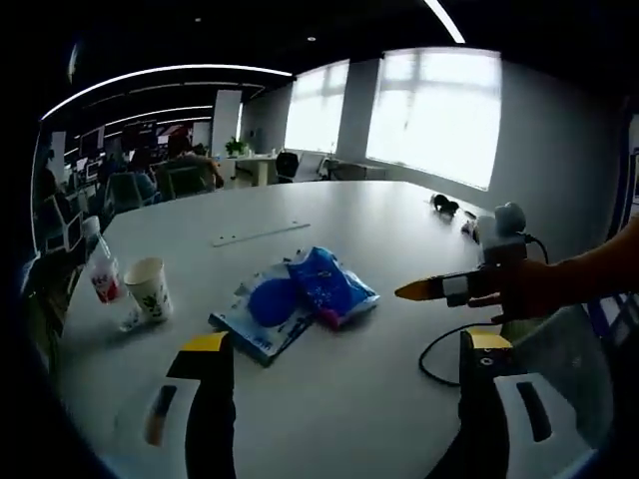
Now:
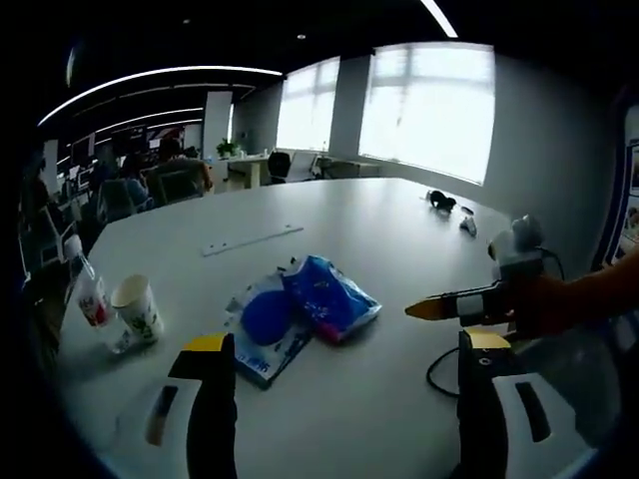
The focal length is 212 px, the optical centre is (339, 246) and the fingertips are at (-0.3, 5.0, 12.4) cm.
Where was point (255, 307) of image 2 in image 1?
[261, 293]
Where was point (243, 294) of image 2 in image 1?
[250, 281]
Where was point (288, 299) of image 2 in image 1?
[292, 286]
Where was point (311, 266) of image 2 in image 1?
[316, 257]
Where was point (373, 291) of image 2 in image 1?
[373, 284]
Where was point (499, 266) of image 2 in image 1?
[483, 250]
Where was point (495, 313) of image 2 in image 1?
[481, 295]
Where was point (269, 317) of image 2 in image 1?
[274, 302]
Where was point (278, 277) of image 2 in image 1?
[284, 267]
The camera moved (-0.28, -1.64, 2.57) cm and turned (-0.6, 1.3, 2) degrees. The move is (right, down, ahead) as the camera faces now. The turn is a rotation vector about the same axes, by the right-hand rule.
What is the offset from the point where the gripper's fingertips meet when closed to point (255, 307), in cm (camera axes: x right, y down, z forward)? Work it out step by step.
Same point in image 1: (261, 293)
Lens distortion: too large to triangulate
Depth ~ 29.1 cm
Right of the camera ~ -12.8 cm
Down from the camera ~ 9.3 cm
Offset = (right, down, depth) - fingertips = (-12.8, 9.3, 29.1) - (-0.3, 5.0, 12.4) = (-12.5, 4.3, 16.7) cm
Would the fingertips close on that exact spot? no
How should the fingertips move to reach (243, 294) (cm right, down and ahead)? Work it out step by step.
Same point in image 1: (250, 281)
Lens distortion: too large to triangulate
Depth ~ 31.0 cm
Right of the camera ~ -15.6 cm
Down from the camera ~ 7.9 cm
Offset = (right, down, depth) - fingertips = (-15.6, 7.9, 31.0) - (-0.3, 5.0, 12.4) = (-15.3, 2.9, 18.6) cm
Would the fingertips close on that exact spot? no
